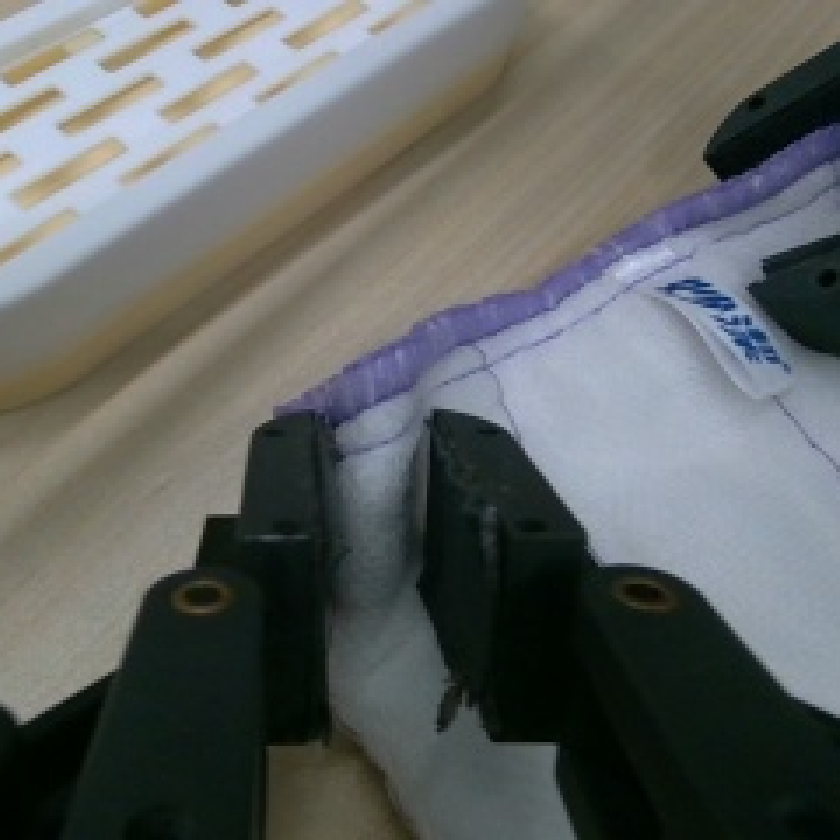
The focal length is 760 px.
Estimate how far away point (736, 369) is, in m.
0.103
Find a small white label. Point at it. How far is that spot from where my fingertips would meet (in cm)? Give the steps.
Where the fingertips would meet: pixel (379, 470), depth ≈ 11.4 cm
Small white label: pixel (719, 313), depth ≈ 10.9 cm
Forward = object depth − fingertip depth = 10.9 − 11.4 = -0.5 cm
Right of the fingertips ≈ 4.9 cm
Down from the fingertips ≈ -2.3 cm
Total distance = √(forward² + right² + down²) = √((-0.5)² + 4.9² + (-2.3)²) = 5.4 cm
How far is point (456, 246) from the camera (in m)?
0.144
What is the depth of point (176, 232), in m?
0.116
